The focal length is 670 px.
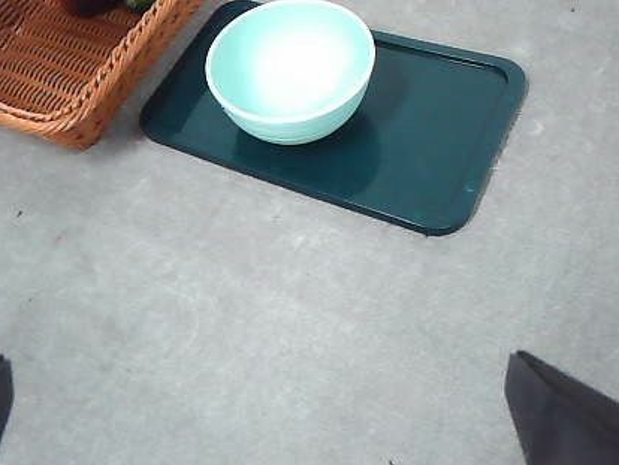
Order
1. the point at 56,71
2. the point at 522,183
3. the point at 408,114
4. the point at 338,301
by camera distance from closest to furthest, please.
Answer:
the point at 338,301 → the point at 522,183 → the point at 408,114 → the point at 56,71

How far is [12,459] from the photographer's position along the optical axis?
0.400 meters

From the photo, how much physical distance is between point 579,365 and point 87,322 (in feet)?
1.001

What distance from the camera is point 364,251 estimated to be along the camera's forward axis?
1.490ft

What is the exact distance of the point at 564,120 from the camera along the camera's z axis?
1.629 feet

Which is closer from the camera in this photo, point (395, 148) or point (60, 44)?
point (395, 148)

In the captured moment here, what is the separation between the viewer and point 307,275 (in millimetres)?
448

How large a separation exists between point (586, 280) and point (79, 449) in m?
0.325

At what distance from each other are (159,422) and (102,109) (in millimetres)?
241

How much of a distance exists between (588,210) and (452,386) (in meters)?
0.153

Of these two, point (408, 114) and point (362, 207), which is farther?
point (408, 114)

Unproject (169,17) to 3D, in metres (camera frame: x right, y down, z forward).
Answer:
(-0.116, -0.179, 0.548)

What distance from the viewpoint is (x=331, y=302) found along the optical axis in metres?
0.437

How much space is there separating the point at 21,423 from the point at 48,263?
0.113 meters

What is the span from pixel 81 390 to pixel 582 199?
1.139 ft

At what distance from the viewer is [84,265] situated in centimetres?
46.6

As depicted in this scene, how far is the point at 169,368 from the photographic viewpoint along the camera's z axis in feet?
1.382

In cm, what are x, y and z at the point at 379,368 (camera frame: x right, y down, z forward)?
(4.1, 8.2, 41.2)

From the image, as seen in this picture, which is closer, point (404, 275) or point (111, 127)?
point (404, 275)

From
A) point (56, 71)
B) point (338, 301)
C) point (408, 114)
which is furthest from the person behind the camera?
point (56, 71)

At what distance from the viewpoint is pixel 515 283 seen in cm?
43.4

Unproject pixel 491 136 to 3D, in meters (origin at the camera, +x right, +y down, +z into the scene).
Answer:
(0.128, -0.068, 0.487)

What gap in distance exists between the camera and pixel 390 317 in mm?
429
